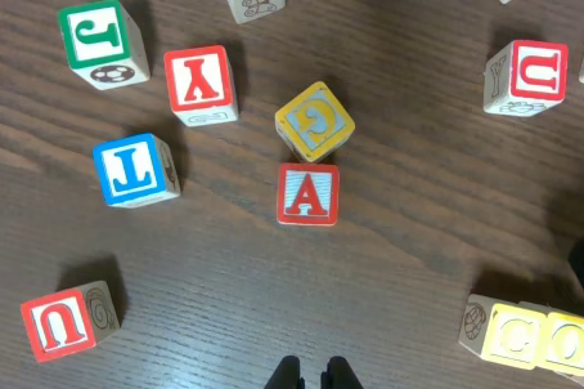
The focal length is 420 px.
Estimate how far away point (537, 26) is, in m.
0.244
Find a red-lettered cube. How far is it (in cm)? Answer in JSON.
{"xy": [197, 66], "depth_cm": 20.3}
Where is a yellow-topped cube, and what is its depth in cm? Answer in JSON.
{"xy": [314, 123], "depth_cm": 20.7}
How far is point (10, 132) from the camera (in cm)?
22.8
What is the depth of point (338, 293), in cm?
24.0
